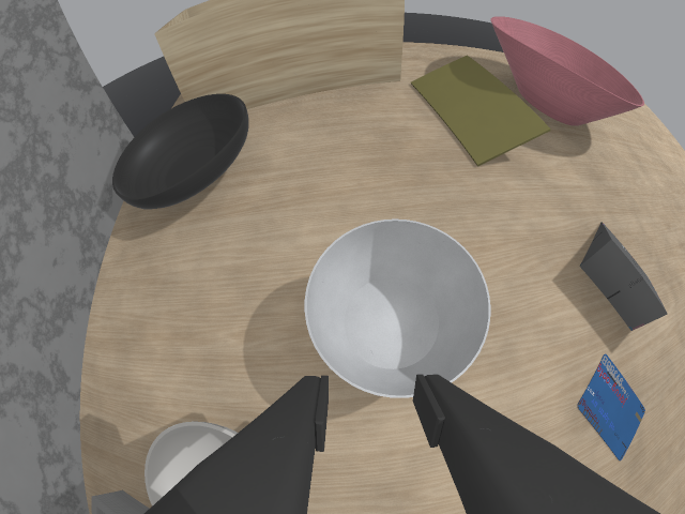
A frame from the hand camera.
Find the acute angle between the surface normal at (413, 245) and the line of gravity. 72°.
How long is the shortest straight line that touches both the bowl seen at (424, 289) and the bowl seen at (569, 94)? 26.3 cm.
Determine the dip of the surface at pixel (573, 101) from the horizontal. 55°.
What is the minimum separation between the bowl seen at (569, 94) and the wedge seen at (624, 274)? 14.5 cm.
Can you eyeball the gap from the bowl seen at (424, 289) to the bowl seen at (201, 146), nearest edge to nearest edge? 13.0 cm.
